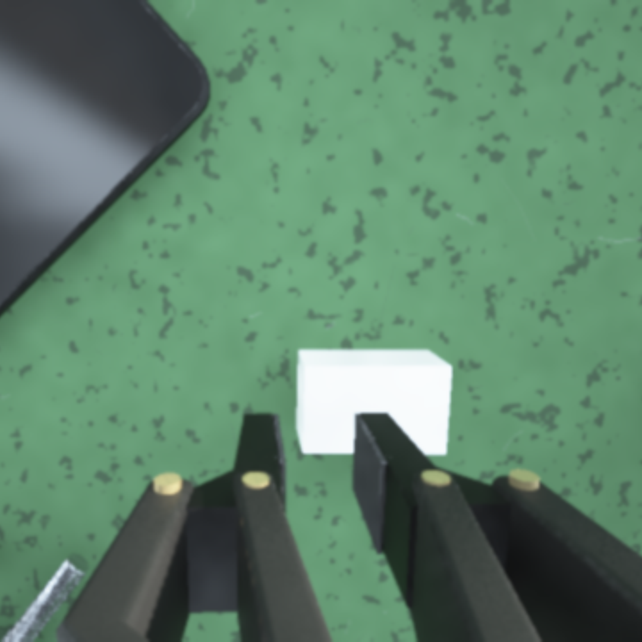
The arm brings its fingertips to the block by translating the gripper 1.9 centimeters to the right, 0.8 centimeters up and 2.4 centimeters forward.
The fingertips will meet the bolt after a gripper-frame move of 8.2 centimeters to the left, 6.6 centimeters down and 3.0 centimeters forward.
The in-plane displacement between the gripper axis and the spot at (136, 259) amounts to 5.1 centimeters to the left and 4.3 centimeters up.
